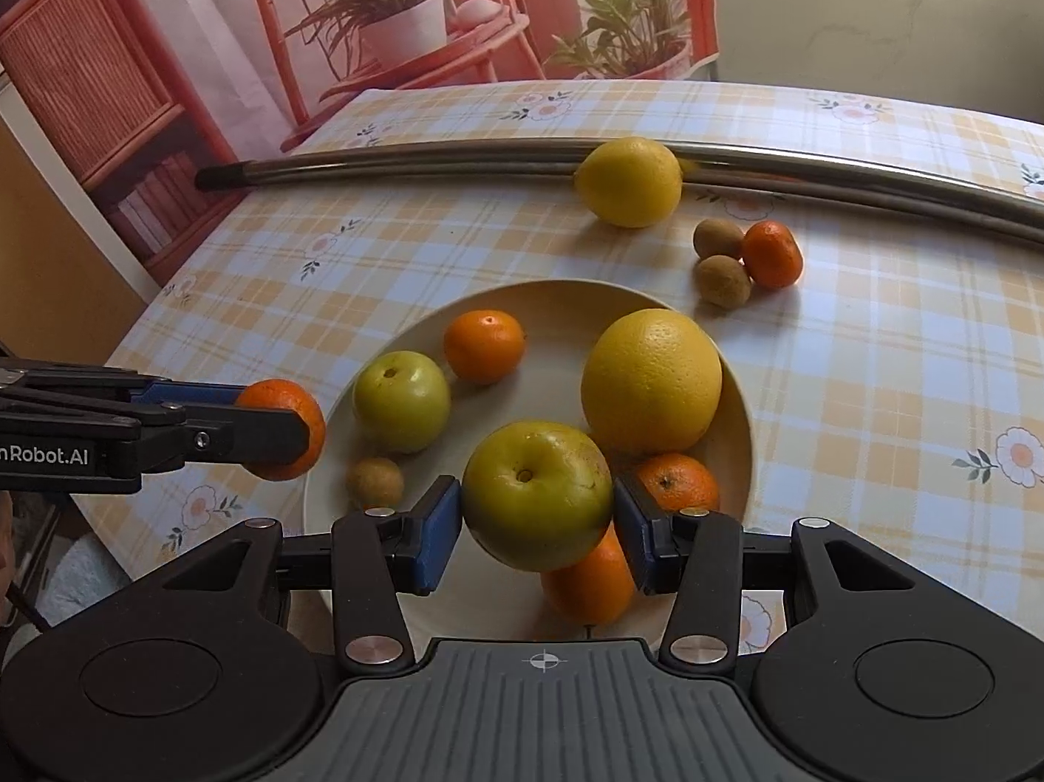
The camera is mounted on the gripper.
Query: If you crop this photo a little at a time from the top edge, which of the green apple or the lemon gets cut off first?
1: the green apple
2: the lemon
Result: 2
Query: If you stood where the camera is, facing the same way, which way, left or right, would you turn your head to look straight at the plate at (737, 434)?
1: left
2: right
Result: 2
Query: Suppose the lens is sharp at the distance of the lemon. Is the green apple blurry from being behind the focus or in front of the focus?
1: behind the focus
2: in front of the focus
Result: 2
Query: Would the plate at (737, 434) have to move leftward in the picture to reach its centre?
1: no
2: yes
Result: 2
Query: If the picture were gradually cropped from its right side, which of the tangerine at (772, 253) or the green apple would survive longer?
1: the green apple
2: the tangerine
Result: 1
